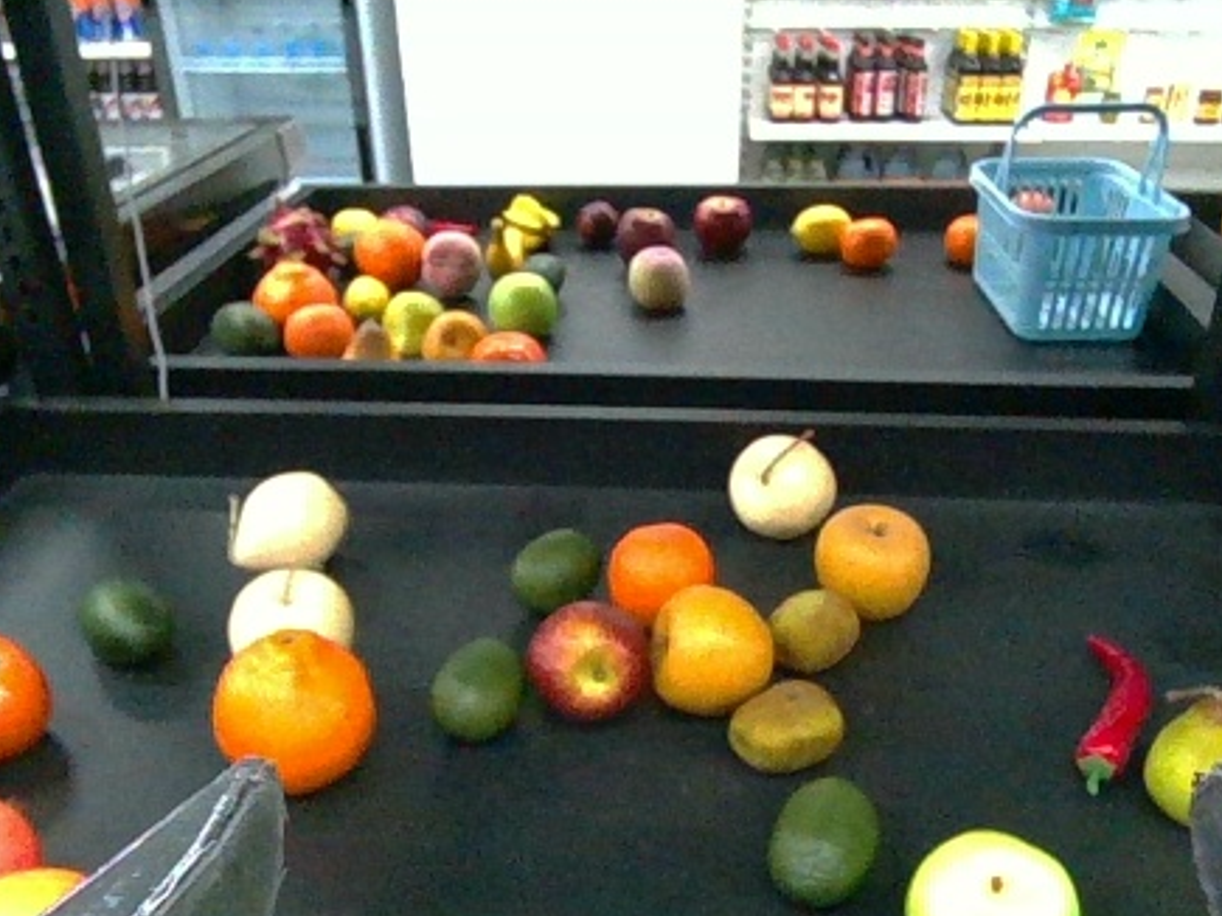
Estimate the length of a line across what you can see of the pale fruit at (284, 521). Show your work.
Real span ≈ 8.5 cm
Opposite edges: (237, 521), (346, 521)
Span in the image = 346 - 237 = 109 px
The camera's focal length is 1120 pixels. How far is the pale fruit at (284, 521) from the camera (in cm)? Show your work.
Depth = focal length · real span / span in the image = 1120 · 8.5 / 109 = 87.3 cm
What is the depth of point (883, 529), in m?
0.854
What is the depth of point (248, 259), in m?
1.718
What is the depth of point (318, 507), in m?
0.896
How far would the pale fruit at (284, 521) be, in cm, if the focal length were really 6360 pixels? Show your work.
Depth = focal length · real span / span in the image = 6360 · 8.5 / 109 = 496.0 cm
